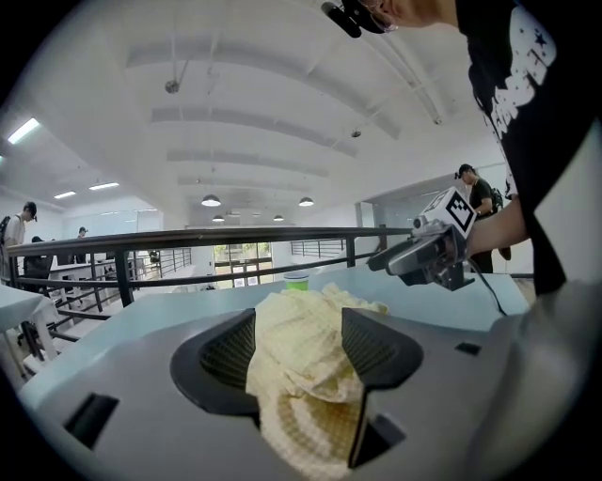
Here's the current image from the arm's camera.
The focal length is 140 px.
Prompt: Need depth of the spot at [267, 231] from the camera. [metres]
Response: 0.73 metres

Prompt: please estimate depth for the spot at [229, 283]
[metres]
Response: 6.97 metres

Prompt: How far do you reckon the spot at [358, 203] is from the spot at [300, 194] in metres?
Response: 2.96 metres

Prompt: What's the front-to-back distance from the spot at [426, 181] to the spot at [205, 180], relative to the camera in metres?
Response: 1.79 metres

Prompt: What's the distance from my viewpoint to the spot at [358, 203] in metres?
Response: 4.83 metres

Prompt: what is distance between the spot at [426, 181] and the spot at [303, 204]
[metres]
Response: 3.81 metres

Prompt: Is the spot at [303, 204] or is the spot at [300, 194] the farther one from the camera?
Response: the spot at [300, 194]

